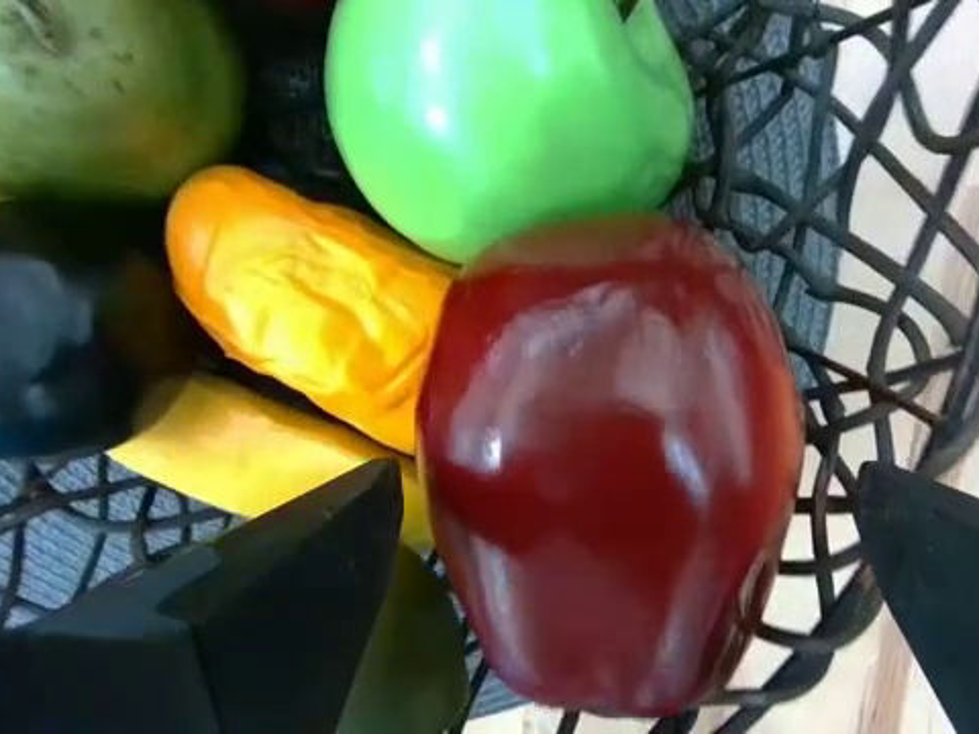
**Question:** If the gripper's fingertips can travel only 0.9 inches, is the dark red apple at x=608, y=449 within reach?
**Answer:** Yes

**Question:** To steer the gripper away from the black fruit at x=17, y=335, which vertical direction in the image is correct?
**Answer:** Down

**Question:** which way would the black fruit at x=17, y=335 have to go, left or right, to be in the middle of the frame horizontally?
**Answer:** Right

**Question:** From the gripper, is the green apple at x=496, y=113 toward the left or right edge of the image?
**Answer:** Left

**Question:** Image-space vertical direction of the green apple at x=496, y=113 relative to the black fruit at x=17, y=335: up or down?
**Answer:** Up

